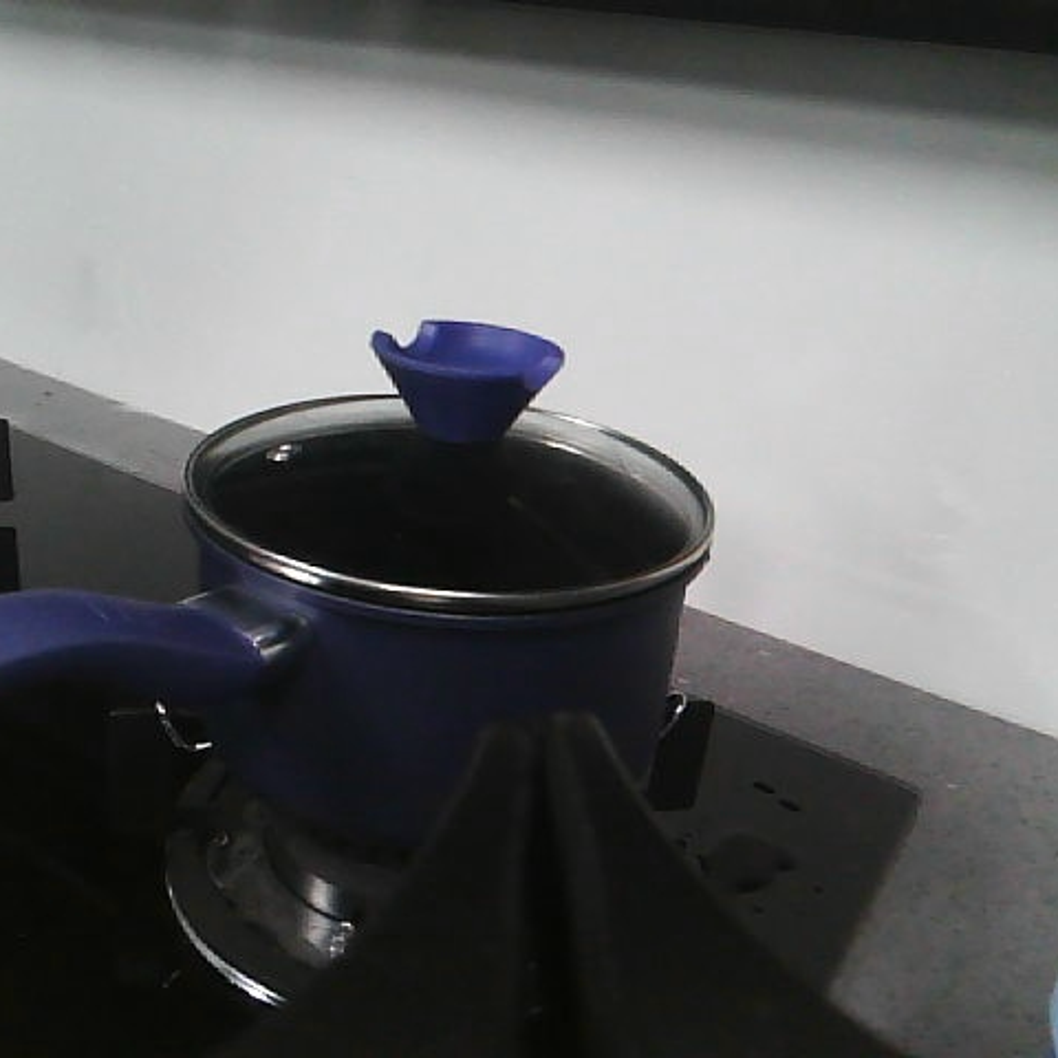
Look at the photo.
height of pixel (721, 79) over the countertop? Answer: 11.0 inches
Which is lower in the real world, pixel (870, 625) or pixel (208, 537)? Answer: pixel (870, 625)
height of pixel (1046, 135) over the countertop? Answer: 10.7 inches
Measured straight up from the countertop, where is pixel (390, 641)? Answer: 5.8 inches
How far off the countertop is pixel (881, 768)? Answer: 0.0 inches
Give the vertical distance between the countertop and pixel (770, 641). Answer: 0.0 inches
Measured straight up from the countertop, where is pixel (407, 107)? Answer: 9.6 inches
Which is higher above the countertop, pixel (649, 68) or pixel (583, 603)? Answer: pixel (649, 68)
